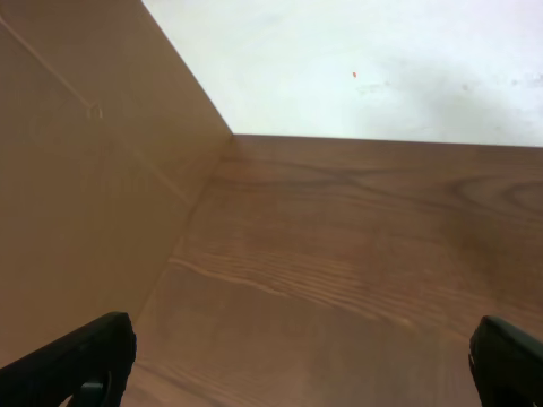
Let me know the depth of the white wall seen at (446, 68).

21.4 inches

For this image, determine the depth of the tan upright panel seen at (60, 193).

23.8 inches

From where the camera stands, is point (413, 289) or point (358, 85) closer?

Point (413, 289)

